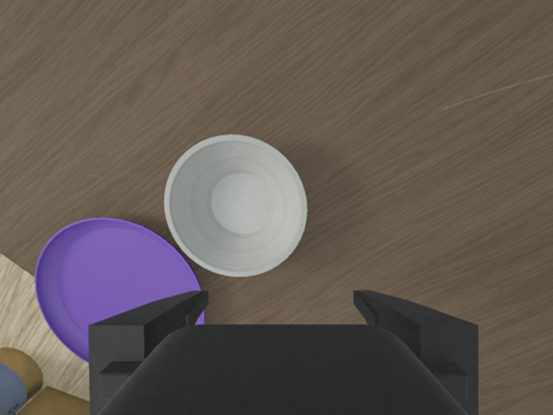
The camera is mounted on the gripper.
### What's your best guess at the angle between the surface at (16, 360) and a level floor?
90 deg

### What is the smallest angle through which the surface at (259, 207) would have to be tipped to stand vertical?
90 deg

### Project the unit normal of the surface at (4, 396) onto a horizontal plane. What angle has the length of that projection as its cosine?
0 deg

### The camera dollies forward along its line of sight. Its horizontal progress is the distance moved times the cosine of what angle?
77 deg

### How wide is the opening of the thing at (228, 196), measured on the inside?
9.3 cm

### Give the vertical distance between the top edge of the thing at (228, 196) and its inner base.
2.2 cm

